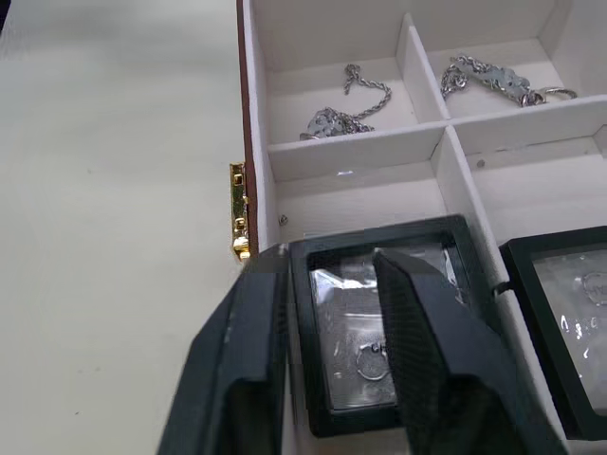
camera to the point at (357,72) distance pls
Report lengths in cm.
Roughly 19.8 cm.
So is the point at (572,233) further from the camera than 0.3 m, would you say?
No.
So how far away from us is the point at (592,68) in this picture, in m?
Roughly 0.172 m.
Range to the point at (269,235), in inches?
Roughly 4.7 in.
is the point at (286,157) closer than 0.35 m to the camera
Yes.
